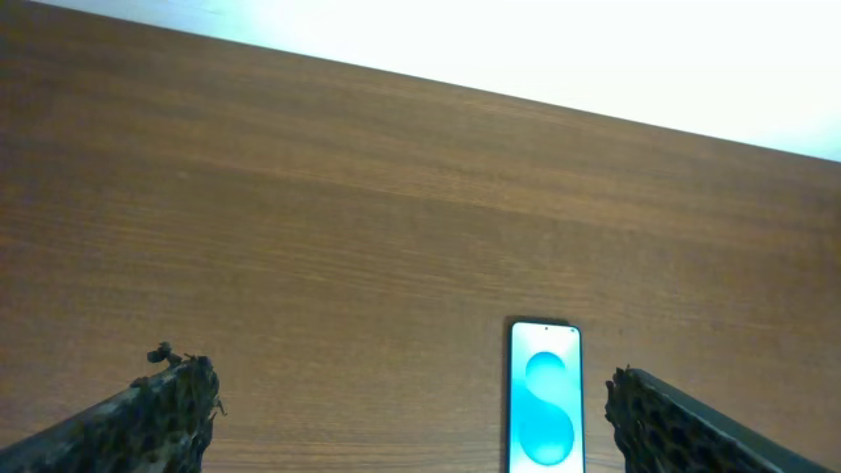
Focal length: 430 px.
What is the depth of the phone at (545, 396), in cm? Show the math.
True size ≈ 7.5 cm
Opposite edges: (509, 396), (582, 396)
Size in the image = 582 − 509 = 73 px
Depth = focal length × true size ÷ size in the image = 430 × 7.5 ÷ 73 = 44.2 cm
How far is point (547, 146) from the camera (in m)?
0.508
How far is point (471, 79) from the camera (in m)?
0.498
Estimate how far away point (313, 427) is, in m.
0.376
